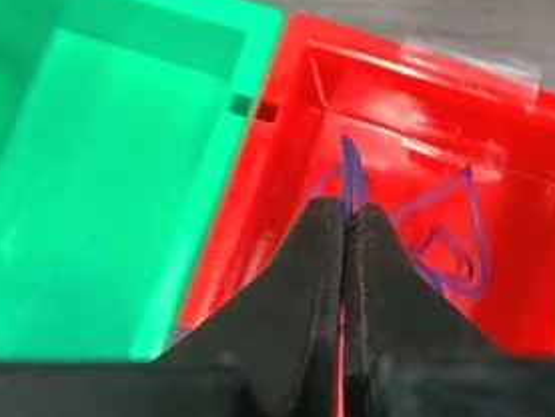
Operator: closest to cam between the point at (395, 247) and the point at (279, 319)?
Robot: point at (279, 319)
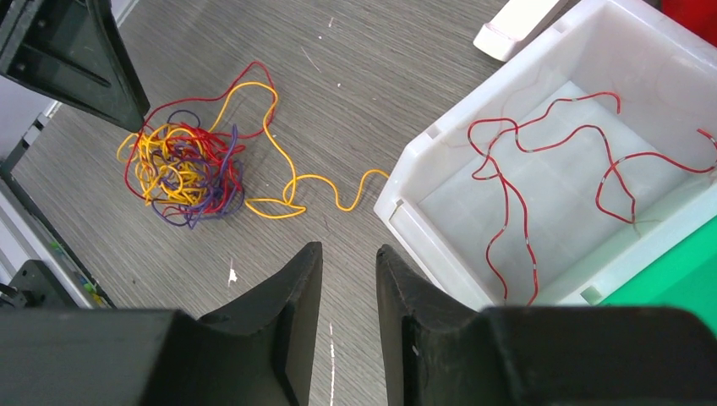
Operator: closest to cam between the point at (184, 113) and the point at (429, 253)?
Robot: point at (429, 253)
